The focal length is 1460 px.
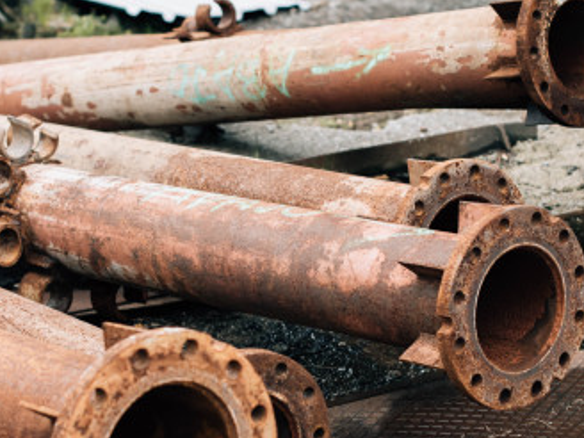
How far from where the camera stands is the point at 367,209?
367 centimetres

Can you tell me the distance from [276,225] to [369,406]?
33.1 inches

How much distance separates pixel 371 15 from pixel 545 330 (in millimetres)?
5229

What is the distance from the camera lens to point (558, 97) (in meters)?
3.98

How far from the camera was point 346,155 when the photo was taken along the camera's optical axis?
5.58m

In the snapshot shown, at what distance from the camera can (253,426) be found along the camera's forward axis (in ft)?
8.63

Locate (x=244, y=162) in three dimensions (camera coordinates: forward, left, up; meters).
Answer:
(4.06, 0.13, 0.16)

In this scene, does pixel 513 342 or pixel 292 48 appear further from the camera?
pixel 292 48

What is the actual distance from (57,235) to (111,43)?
199cm

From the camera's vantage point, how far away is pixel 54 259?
153 inches

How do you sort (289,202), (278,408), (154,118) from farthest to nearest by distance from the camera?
(154,118) → (289,202) → (278,408)

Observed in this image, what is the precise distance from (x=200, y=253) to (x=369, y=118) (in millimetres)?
3208

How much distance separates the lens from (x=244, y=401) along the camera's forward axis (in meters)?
2.61

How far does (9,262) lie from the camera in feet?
12.7

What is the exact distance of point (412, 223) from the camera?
139 inches

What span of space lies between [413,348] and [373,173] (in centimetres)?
265

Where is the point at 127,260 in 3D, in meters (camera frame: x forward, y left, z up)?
(3.67, 0.41, -0.11)

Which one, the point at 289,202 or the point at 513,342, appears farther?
the point at 289,202

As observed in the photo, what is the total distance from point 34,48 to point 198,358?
3379 mm

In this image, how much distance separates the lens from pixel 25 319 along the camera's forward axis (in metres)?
3.46

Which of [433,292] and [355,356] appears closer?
[433,292]

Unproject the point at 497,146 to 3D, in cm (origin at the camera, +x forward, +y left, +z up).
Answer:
(612, -87, 30)

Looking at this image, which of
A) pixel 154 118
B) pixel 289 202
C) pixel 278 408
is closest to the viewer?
pixel 278 408
